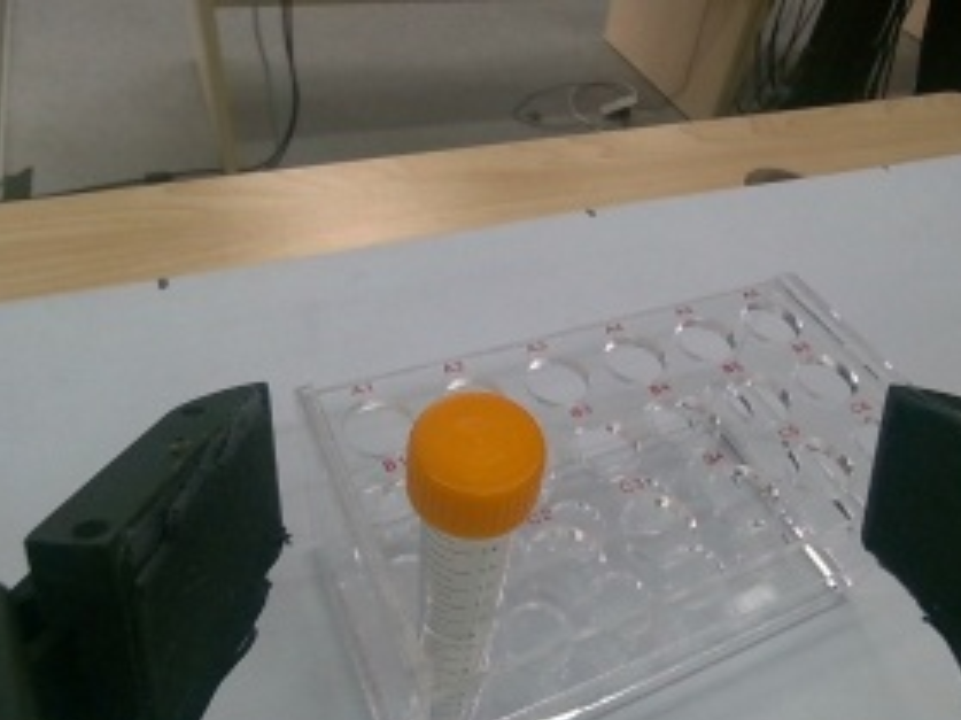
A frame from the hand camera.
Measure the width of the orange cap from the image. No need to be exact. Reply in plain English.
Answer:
Roughly 0.02 meters.
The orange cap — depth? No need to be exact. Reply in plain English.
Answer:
Depth: 0.11 meters.
